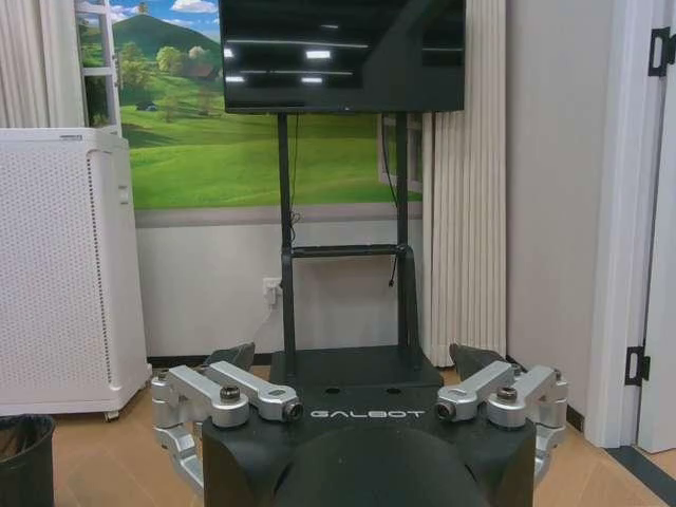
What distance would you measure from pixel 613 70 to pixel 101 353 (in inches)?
74.88

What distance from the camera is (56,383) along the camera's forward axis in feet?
4.831

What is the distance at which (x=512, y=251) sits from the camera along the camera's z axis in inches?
72.35

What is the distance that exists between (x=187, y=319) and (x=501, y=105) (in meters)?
1.727

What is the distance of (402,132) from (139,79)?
118.5 cm

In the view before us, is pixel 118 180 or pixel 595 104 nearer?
pixel 595 104

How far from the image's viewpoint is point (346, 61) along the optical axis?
1609mm

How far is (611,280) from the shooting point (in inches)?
49.46

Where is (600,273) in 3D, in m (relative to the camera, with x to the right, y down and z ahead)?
(0.841, 0.051, 1.291)

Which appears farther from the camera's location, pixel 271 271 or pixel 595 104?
pixel 271 271

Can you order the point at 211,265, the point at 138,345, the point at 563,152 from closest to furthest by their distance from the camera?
the point at 563,152
the point at 138,345
the point at 211,265

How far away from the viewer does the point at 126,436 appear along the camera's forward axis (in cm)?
143.3

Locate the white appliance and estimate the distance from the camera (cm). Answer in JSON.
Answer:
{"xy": [63, 265], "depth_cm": 141.2}

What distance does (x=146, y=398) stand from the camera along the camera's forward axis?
158.4 centimetres

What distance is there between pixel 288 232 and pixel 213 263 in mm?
423

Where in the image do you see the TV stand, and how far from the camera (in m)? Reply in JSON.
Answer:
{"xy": [354, 367], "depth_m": 1.773}

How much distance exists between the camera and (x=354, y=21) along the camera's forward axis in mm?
1586

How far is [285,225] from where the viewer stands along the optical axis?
1.799 meters

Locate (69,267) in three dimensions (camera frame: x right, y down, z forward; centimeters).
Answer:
(-91.1, 3.8, 141.4)
